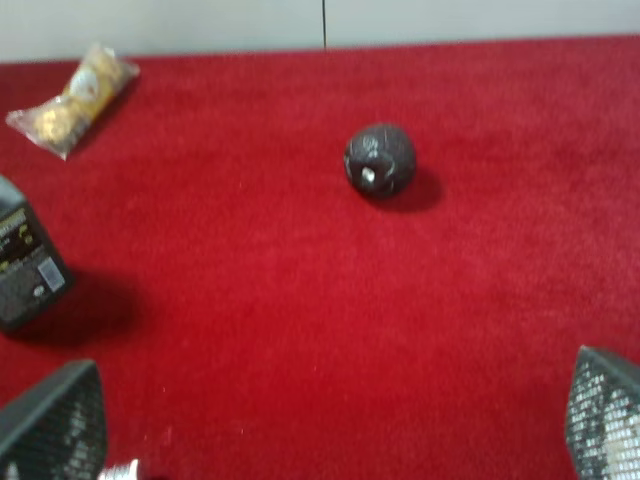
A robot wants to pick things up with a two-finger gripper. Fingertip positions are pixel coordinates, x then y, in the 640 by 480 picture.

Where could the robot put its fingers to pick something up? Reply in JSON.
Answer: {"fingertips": [[334, 172], [425, 162]]}

